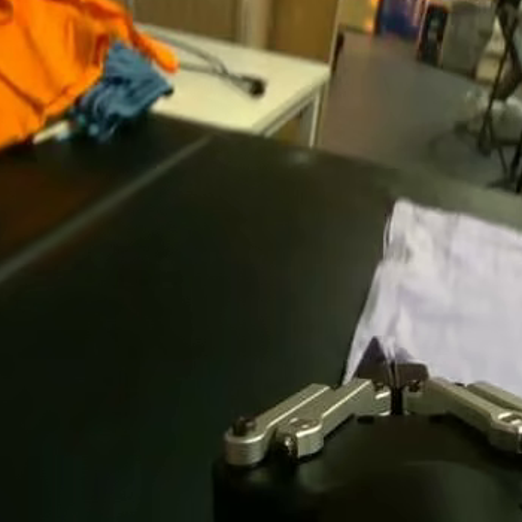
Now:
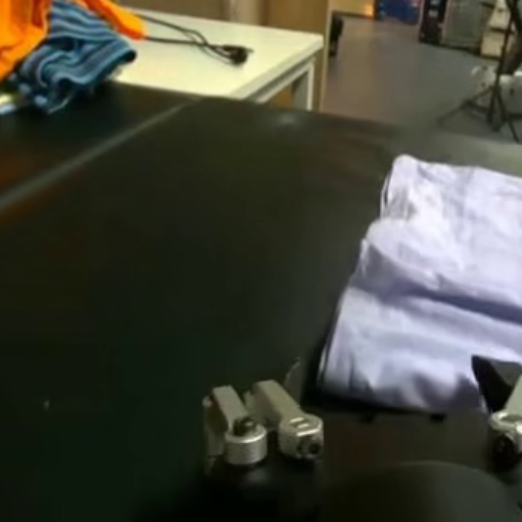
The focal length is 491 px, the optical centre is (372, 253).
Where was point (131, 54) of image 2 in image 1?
[169, 90]
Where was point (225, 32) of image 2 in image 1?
[242, 58]
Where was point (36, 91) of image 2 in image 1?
[90, 121]
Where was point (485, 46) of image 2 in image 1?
[480, 70]
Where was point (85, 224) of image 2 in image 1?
[147, 249]
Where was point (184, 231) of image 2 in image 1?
[226, 260]
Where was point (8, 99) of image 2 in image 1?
[66, 126]
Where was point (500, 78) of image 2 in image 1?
[492, 104]
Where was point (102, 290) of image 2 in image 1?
[169, 306]
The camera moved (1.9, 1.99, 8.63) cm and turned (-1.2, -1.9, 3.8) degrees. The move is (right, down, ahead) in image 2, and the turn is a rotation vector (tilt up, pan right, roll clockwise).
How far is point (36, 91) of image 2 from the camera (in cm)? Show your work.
Same point in image 1: (90, 121)
Lens distortion: small
Corrected for the turn = (90, 121) rotated by (1.2, 1.9, -3.8) degrees = (102, 131)
Parallax in x = 102 − 36 = 66 px
Pixels from centre = 102 − 372 = -270 px
Depth = (focal length × move right − pixels from centre × move ahead) / parallax = (491 × 1.9 − (-270) × 8.63) / 66 = (932.9 − (-2330.1)) / 66 = 3263 / 66 = 49.4 cm
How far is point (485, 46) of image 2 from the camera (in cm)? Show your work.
Same point in image 1: (480, 70)
Lens distortion: small
Corrected for the turn = (480, 70) rotated by (1.2, 1.9, -3.8) degrees = (485, 49)
Parallax in y = 49 − 46 = 3 px, too small to triangulate
Depth ≈ 569.2 cm
